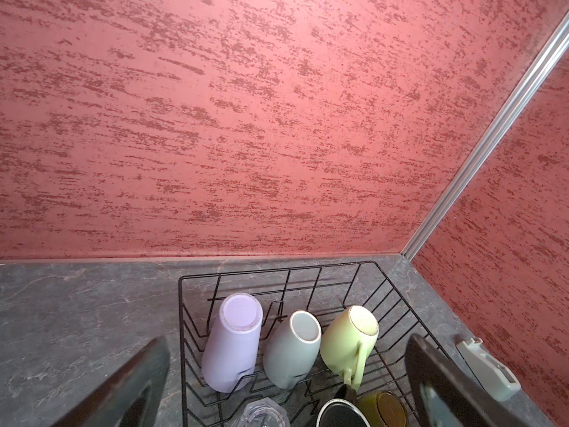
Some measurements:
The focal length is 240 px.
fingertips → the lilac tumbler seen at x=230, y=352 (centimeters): 26.6
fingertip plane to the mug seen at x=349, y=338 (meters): 0.209
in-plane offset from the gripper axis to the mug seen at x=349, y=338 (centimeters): right 10.7 / down 27.5
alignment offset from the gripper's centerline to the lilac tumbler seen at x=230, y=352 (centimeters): left 7.4 / down 21.1
